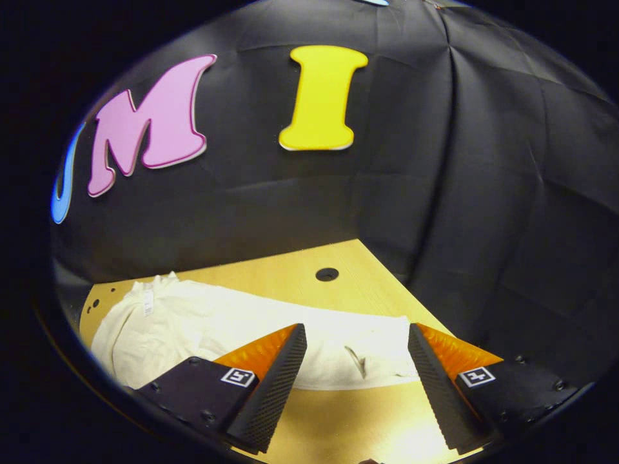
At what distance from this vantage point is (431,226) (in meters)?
0.58

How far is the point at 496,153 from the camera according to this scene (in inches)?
13.45

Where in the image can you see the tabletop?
(349, 418)

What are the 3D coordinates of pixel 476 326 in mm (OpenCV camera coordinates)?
(530, 362, 448)

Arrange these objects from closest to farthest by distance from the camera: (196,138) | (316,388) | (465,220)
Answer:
(316,388), (196,138), (465,220)

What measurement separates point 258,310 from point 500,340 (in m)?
0.72

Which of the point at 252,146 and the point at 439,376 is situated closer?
the point at 439,376

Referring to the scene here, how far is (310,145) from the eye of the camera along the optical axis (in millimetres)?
463

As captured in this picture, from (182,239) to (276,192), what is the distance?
303 mm

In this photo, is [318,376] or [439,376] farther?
[318,376]

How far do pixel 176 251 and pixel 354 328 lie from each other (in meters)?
0.52

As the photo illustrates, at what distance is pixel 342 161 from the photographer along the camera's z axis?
509 mm

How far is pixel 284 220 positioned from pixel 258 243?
10.6 cm

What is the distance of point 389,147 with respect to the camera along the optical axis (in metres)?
0.51

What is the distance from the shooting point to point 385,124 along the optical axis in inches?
18.57

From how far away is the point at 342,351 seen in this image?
0.26 meters

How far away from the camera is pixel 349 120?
1.467 feet

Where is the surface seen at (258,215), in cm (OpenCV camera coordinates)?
(-13.5, -4.8, 52.8)
